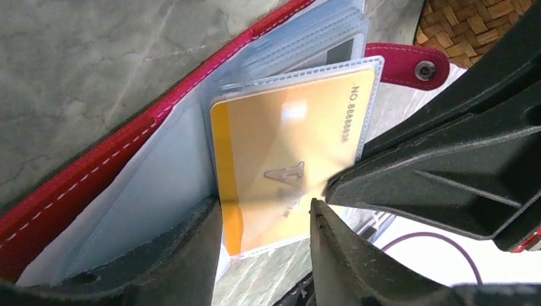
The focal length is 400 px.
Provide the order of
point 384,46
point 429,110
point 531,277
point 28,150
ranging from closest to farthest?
point 28,150
point 429,110
point 384,46
point 531,277

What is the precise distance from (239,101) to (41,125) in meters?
0.05

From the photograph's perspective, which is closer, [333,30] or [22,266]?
[22,266]

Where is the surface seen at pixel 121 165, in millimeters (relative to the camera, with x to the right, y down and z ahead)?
(-38, 3, 103)

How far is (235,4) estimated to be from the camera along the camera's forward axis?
0.372 ft

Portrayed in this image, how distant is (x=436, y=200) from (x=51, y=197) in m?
0.15

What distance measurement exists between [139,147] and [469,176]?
0.424 ft

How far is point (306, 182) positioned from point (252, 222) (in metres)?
0.03

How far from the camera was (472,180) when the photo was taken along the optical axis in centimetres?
15.9

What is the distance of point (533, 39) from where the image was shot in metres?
0.14

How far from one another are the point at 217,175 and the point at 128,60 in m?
0.05

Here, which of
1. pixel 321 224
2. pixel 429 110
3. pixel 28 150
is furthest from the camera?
pixel 429 110

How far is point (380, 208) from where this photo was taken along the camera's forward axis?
168 millimetres

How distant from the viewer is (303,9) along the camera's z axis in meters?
0.14

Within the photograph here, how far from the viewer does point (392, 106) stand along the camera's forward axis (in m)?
0.32

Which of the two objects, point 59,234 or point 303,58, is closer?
point 59,234

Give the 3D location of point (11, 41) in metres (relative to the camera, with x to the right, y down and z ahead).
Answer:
(-0.046, -0.020, 0.071)

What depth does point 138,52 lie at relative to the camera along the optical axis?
9.4 cm

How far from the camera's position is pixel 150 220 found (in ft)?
0.39

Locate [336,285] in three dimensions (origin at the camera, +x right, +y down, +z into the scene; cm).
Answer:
(1.2, 2.4, 7.2)

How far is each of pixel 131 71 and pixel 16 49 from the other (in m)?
0.03

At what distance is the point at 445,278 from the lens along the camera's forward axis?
66.1 centimetres
